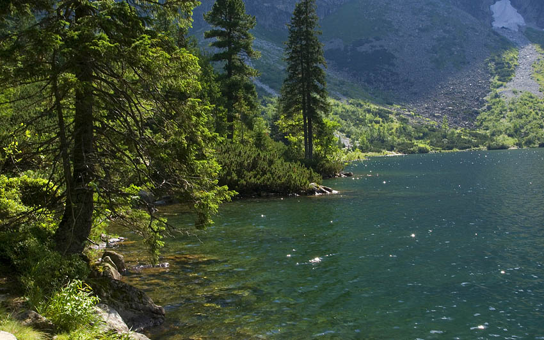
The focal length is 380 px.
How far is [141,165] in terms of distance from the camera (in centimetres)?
1002

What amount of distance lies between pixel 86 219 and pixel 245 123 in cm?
4305

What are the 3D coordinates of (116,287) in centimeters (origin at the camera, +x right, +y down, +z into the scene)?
(-388, 292, 954)

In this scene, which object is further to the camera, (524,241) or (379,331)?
(524,241)

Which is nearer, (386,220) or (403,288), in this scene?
(403,288)

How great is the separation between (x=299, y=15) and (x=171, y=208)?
35069 millimetres

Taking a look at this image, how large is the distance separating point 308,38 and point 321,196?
25.9m

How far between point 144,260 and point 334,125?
4617 cm

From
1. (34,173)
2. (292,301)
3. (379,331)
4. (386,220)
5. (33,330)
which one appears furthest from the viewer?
(386,220)

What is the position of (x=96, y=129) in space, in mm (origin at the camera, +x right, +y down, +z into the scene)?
(-4372, -1007, 9562)

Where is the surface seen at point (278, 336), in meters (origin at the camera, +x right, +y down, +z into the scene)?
(0.15, 3.84, 8.83)

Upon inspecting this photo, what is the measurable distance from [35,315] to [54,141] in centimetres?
469

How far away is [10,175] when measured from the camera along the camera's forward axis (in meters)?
14.1

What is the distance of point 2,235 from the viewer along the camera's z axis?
8.78m

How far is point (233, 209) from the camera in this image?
91.2ft

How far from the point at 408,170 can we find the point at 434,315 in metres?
61.1

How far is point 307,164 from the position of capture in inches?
1977

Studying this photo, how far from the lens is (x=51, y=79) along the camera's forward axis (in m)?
7.88

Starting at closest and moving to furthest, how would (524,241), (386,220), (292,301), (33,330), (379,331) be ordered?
(33,330) < (379,331) < (292,301) < (524,241) < (386,220)

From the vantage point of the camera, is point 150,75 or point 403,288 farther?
point 403,288

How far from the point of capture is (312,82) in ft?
165

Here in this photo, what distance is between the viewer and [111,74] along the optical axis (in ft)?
29.5

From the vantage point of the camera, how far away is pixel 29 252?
8594 mm
